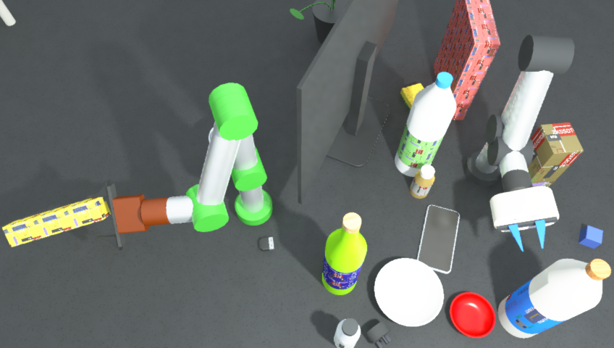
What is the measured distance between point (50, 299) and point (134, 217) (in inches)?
12.24

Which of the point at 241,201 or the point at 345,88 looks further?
the point at 241,201

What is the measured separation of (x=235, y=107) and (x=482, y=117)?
77.4cm

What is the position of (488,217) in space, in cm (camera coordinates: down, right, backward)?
(10.4, 42.9, -110.1)

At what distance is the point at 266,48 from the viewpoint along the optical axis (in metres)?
1.367

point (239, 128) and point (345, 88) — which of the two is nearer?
point (239, 128)

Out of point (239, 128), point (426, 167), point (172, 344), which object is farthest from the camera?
point (426, 167)

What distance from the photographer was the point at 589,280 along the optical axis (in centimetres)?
73.1

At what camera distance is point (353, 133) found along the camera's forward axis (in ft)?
3.915

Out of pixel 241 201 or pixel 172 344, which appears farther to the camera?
pixel 241 201

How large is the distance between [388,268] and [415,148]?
274 mm

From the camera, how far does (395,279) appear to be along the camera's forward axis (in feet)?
3.343

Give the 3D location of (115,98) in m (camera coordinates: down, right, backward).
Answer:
(-0.204, -0.521, -1.268)

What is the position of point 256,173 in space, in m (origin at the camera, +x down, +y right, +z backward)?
(-0.001, -0.097, -0.902)

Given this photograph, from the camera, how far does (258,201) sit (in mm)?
1031

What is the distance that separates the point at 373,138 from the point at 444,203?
0.243m

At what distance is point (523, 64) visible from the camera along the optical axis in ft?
2.852

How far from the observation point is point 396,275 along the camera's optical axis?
3.344 ft

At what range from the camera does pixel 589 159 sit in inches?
46.67

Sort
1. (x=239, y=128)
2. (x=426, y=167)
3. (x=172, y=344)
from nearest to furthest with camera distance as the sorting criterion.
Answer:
(x=239, y=128) → (x=172, y=344) → (x=426, y=167)

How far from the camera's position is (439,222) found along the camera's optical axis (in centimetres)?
108.5

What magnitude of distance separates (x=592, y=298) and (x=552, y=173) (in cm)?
35.3

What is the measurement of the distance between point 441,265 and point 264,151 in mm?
507
